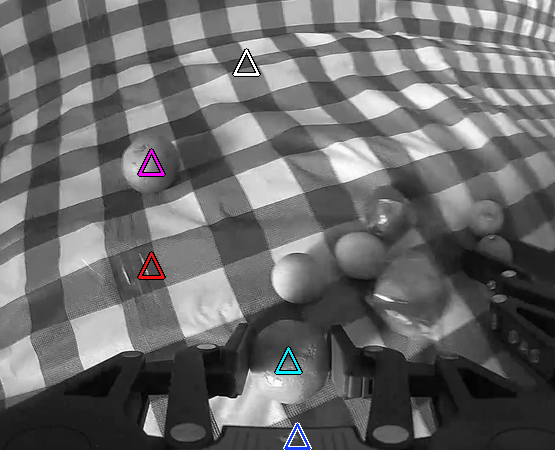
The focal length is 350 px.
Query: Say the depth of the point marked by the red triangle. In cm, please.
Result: 17.6cm
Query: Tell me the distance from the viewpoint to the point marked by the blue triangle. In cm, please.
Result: 5.8cm
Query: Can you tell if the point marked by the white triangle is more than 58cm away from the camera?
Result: no
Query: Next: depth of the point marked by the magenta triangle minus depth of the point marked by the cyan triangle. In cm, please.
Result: 6.7cm
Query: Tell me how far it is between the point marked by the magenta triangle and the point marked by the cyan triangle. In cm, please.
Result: 13.6cm
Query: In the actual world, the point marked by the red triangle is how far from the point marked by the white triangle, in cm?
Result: 20.5cm
